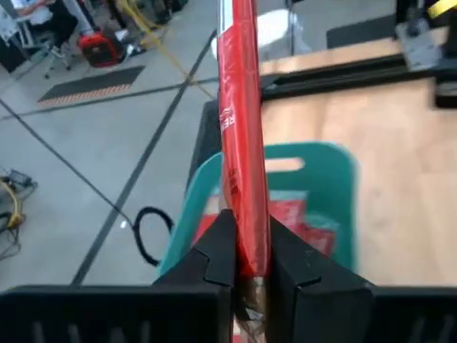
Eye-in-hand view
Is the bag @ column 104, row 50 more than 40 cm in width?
Yes.
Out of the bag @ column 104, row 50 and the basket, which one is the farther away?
bag
